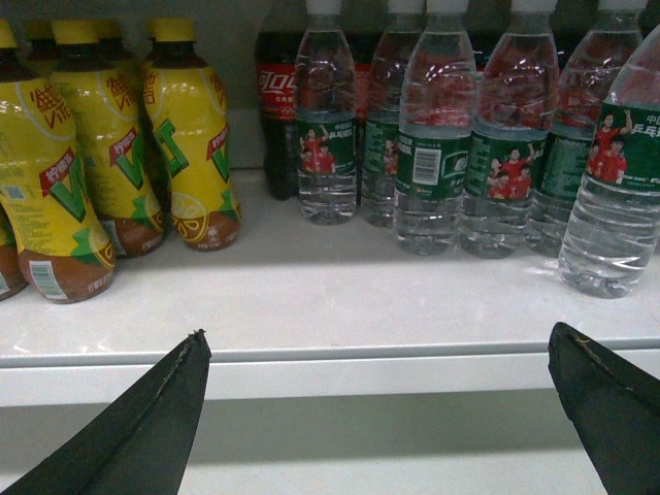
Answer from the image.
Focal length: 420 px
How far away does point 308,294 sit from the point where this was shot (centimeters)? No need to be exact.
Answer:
35 centimeters.
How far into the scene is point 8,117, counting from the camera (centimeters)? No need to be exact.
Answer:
Estimated at 26 centimeters.
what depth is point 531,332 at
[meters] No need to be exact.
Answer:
Estimated at 0.31 meters.
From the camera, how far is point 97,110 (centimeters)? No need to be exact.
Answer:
32 centimeters.
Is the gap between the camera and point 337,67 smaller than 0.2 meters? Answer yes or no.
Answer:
no
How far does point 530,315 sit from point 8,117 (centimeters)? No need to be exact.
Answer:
Roughly 39 centimeters.
